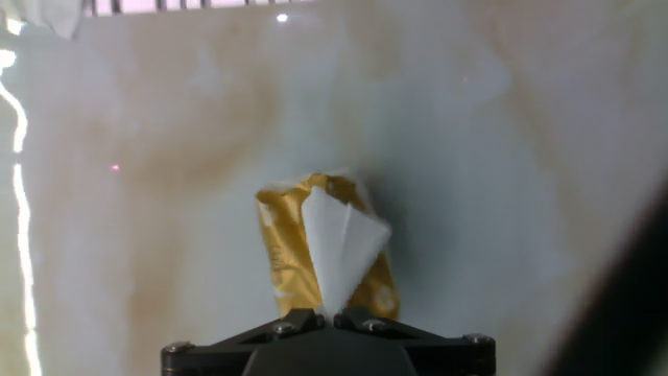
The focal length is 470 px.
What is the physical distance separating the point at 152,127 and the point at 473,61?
0.305 m

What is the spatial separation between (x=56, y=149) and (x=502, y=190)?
415mm

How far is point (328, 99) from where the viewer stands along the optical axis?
1.447 ft

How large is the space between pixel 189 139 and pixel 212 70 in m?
0.067

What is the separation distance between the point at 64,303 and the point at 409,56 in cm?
39.3

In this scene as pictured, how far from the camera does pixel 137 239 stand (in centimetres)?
43.6

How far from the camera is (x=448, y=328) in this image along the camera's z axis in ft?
1.491

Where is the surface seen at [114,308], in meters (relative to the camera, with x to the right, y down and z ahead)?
(-0.206, 0.115, 0.438)

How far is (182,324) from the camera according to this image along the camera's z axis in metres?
0.442

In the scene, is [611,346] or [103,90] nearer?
[103,90]

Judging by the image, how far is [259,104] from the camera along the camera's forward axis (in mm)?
438

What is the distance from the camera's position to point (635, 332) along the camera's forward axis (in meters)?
0.465

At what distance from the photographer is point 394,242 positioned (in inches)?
17.66

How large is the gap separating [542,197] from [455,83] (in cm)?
13.8

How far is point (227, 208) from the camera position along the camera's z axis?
439mm

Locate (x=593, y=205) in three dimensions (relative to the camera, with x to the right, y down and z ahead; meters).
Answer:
(0.248, 0.021, 0.458)

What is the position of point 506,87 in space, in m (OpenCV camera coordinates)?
(0.161, -0.092, 0.450)

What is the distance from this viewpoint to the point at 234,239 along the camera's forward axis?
1.446ft

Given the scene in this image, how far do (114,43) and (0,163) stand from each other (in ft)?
0.490
